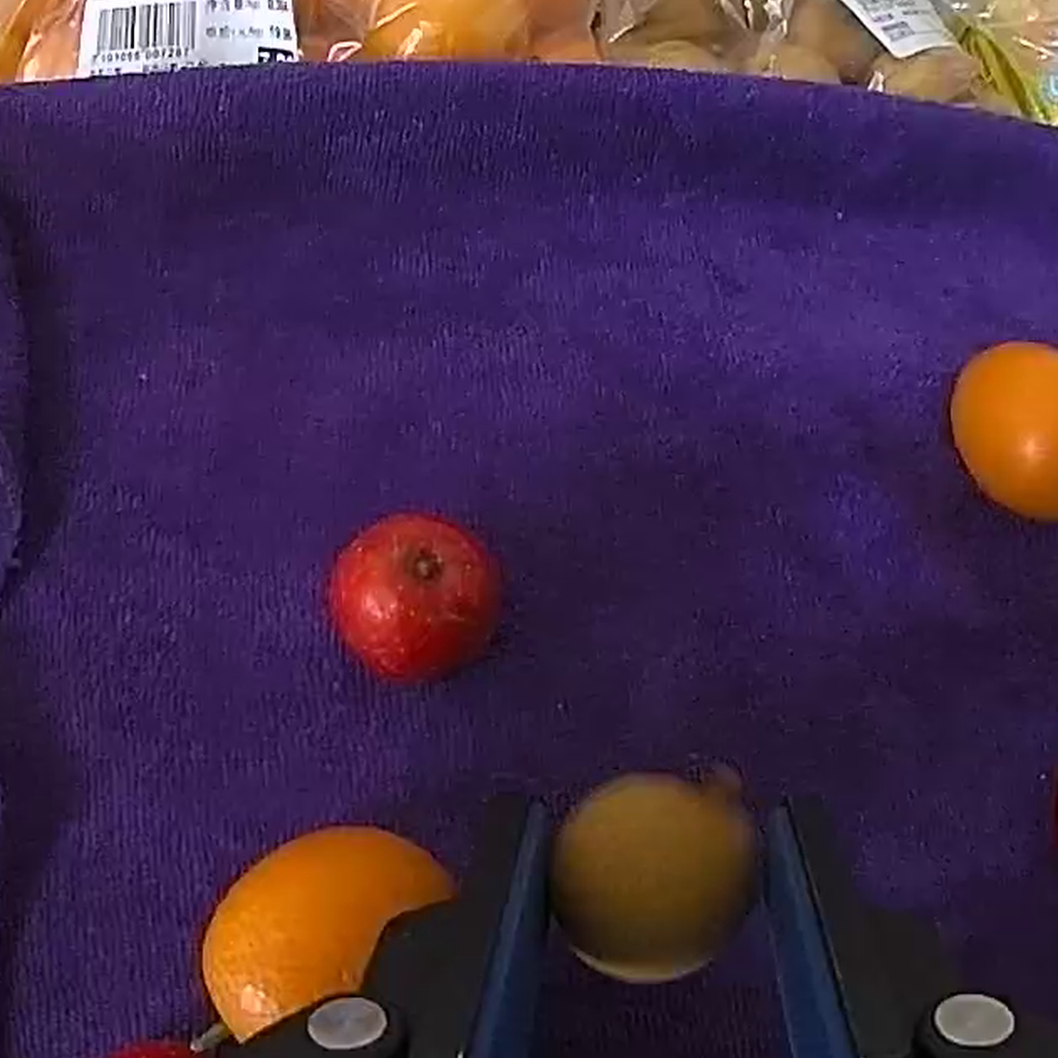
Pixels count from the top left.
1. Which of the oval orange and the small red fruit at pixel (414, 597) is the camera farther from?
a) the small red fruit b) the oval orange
b
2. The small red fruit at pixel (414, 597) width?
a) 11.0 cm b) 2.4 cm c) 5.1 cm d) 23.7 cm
b
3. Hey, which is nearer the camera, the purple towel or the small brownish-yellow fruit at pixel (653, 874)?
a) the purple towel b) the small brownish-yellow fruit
b
